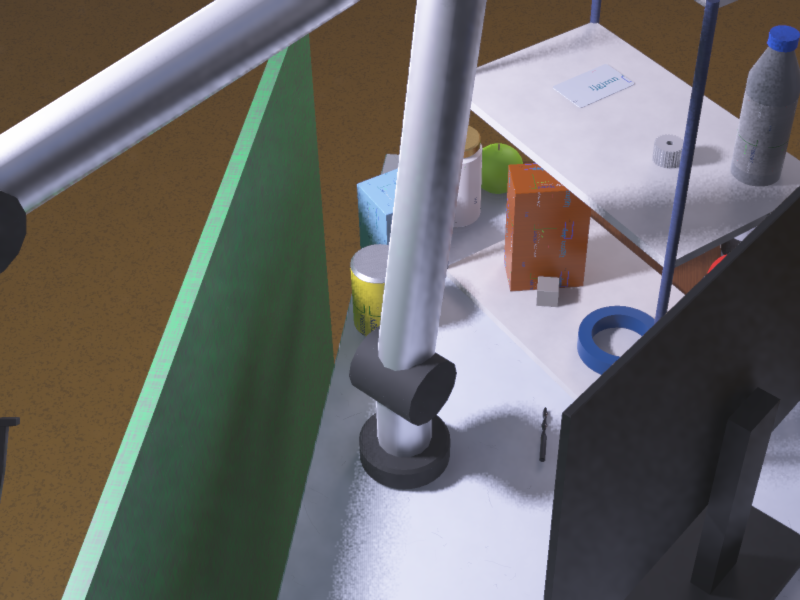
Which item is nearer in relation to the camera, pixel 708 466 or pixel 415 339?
pixel 708 466

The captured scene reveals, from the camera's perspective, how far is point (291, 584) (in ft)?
4.784

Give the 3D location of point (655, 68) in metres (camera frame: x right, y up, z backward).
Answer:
(0.314, 0.284, -1.612)

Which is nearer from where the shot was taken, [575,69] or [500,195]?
[575,69]

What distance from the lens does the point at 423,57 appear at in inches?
48.68

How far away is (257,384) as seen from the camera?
1.763 meters

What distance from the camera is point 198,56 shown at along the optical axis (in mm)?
1076

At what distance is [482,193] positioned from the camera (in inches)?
76.82

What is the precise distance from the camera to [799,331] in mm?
1314

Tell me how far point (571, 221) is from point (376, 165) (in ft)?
4.947

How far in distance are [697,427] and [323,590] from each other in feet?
1.592

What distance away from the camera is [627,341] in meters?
1.704

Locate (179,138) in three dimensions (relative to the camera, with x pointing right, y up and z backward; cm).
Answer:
(-54.7, 40.1, -325.7)

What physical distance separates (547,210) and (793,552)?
51.7cm

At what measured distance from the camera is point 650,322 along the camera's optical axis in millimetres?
1694

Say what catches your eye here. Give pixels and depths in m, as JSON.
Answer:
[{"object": "gear", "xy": [667, 151], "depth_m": 1.454}, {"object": "card", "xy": [593, 85], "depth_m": 1.587}]

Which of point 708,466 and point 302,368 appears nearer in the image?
point 708,466

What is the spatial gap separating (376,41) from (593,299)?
195.7 cm
